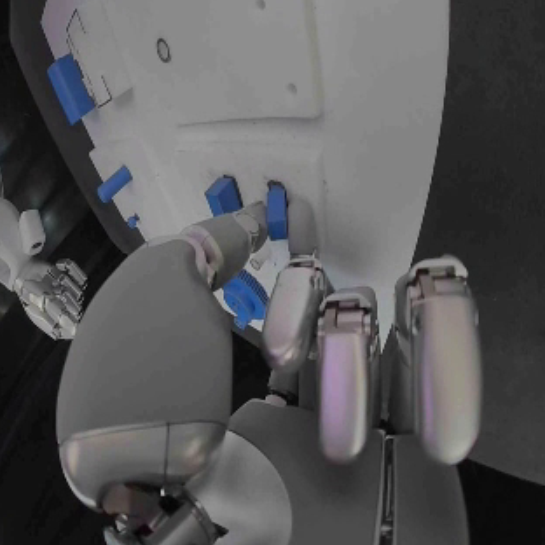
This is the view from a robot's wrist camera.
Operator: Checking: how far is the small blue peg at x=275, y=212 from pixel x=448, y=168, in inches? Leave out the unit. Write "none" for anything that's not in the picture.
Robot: 3.3
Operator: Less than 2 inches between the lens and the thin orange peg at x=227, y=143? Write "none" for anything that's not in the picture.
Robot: none
